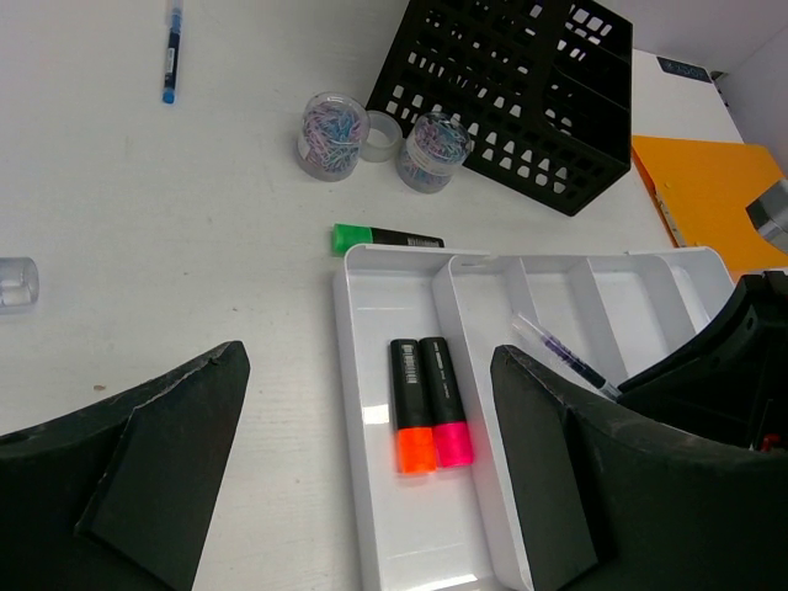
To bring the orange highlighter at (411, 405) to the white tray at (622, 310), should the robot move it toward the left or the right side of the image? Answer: right
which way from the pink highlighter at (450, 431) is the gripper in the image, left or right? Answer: left
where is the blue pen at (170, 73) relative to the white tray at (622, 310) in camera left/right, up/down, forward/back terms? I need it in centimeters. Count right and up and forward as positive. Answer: (-44.4, 21.7, -7.2)
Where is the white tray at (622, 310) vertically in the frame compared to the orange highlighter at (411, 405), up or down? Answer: up
